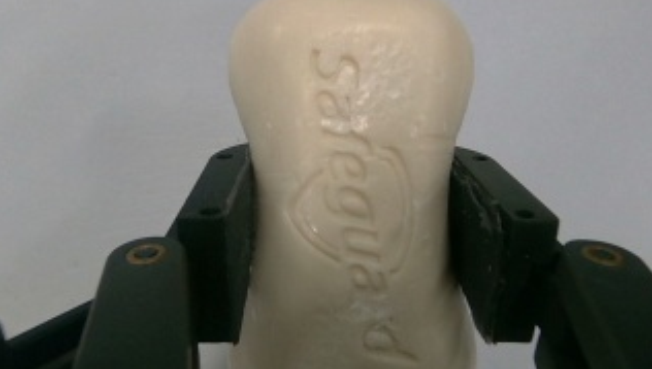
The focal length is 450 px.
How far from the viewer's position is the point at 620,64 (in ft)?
0.597

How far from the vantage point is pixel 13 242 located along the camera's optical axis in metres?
0.141

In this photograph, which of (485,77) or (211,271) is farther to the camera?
(485,77)

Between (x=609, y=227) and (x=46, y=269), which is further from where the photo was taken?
(x=609, y=227)

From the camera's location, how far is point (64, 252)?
0.466ft

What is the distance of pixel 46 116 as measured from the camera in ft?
0.487

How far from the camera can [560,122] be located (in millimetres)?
173

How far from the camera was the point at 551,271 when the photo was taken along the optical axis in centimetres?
7.3

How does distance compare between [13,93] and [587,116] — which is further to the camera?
[587,116]

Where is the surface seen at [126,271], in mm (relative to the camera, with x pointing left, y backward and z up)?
(30, -66, -13)

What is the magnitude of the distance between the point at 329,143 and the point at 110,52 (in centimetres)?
11.5

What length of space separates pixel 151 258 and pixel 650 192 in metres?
0.185

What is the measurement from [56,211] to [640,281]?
0.155m

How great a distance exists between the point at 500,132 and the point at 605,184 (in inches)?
1.80

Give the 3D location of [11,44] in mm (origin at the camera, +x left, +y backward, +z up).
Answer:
(107, -151, 48)

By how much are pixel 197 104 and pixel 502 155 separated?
0.113 meters

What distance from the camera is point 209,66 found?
15.8 cm

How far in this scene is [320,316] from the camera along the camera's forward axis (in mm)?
77

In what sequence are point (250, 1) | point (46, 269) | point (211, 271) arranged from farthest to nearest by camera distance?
point (250, 1) > point (46, 269) > point (211, 271)

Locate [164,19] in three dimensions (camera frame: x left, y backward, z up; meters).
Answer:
(0.058, -0.159, 0.059)

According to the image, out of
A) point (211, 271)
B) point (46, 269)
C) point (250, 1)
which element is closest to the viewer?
point (211, 271)

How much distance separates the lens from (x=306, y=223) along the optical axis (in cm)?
7.7

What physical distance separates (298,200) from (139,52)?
110 mm
